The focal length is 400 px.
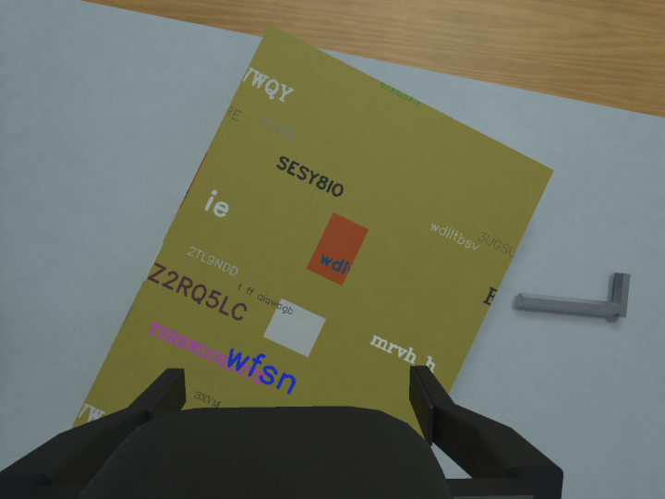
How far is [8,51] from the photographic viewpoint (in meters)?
0.22

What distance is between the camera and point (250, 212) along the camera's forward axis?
200 mm

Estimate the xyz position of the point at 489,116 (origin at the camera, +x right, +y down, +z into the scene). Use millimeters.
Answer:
(92, -78, 235)

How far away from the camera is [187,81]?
0.22 metres

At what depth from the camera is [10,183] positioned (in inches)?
8.61

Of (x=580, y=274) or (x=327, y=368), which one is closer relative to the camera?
(x=327, y=368)

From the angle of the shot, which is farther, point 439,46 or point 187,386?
point 439,46

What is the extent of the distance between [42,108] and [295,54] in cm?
14.3

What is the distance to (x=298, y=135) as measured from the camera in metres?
0.20

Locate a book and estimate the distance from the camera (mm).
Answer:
(323, 248), 202 mm

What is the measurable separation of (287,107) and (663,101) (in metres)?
0.23

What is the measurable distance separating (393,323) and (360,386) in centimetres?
3.6

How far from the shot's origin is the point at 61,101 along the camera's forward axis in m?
0.22

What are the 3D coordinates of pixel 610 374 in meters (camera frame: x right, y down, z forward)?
(0.167, 0.075, 0.241)

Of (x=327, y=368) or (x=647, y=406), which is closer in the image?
(x=327, y=368)

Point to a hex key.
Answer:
(582,304)

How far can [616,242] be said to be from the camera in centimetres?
24.0

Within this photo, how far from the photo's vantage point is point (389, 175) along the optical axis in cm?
20.4

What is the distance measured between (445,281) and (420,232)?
0.03 m
